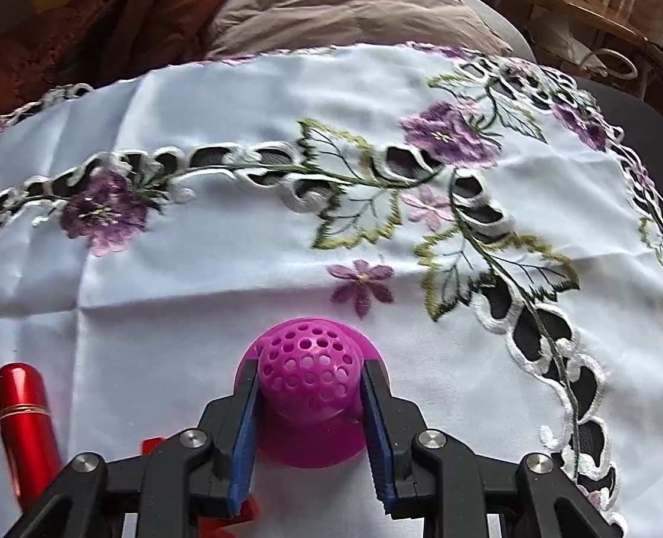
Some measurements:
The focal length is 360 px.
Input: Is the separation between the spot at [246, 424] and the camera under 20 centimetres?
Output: yes
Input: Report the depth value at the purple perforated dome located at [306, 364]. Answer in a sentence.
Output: From where the picture was taken, the purple perforated dome located at [306, 364] is about 10.7 centimetres away.
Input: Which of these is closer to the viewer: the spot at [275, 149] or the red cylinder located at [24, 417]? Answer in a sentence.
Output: In this photo, of the spot at [275, 149] and the red cylinder located at [24, 417], the one closer to the camera is the red cylinder located at [24, 417].
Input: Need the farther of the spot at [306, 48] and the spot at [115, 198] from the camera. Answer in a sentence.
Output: Given the spot at [306, 48] and the spot at [115, 198], the farther one from the lens is the spot at [306, 48].
